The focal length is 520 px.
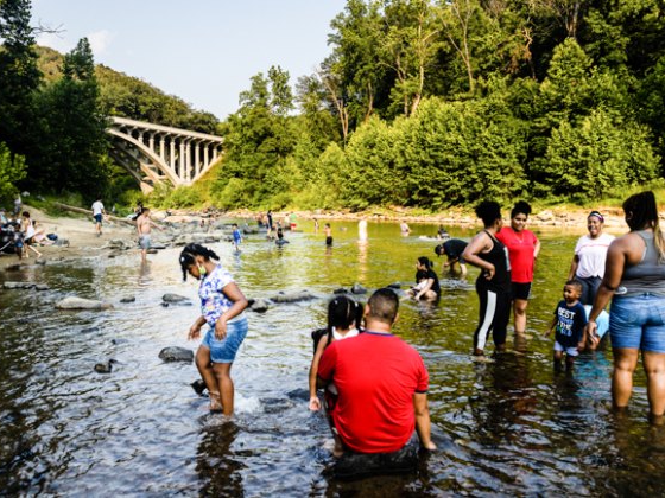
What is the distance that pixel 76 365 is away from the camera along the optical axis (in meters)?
8.38

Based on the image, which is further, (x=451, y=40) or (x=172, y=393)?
(x=451, y=40)

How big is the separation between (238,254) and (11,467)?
20416mm

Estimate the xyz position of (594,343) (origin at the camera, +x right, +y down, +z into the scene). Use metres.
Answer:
(3.04, 1.10, 6.01)

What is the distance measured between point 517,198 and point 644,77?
17.7 meters

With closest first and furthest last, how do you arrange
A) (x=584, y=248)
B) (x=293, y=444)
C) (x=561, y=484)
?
(x=561, y=484) → (x=293, y=444) → (x=584, y=248)

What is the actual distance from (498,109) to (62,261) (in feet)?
153

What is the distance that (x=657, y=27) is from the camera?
4967cm

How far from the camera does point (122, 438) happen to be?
5.83 metres

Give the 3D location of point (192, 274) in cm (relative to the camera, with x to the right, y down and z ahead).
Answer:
(-164, 30, 605)

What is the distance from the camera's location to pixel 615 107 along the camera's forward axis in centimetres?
4831

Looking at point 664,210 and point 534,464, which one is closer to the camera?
point 534,464

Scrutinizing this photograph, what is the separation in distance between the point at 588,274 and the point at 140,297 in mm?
11208

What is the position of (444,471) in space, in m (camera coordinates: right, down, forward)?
(1.08, 2.14, 4.95)

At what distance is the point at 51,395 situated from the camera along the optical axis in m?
7.08

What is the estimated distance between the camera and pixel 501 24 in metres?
71.2

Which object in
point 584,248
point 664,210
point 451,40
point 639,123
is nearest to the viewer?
point 584,248

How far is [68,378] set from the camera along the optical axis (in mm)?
7760

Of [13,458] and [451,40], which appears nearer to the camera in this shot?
[13,458]

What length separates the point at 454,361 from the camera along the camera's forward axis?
27.5 ft

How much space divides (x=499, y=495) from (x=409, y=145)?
58.7 m

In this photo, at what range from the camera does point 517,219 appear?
8828 millimetres

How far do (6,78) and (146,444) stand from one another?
4253cm
